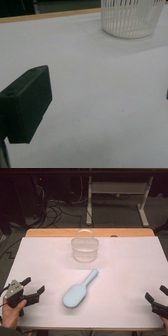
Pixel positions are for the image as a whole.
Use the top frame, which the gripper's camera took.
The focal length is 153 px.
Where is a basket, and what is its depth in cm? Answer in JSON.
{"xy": [132, 17], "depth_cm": 29.3}
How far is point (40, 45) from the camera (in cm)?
27.7
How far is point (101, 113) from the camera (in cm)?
17.3
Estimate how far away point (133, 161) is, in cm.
13.6
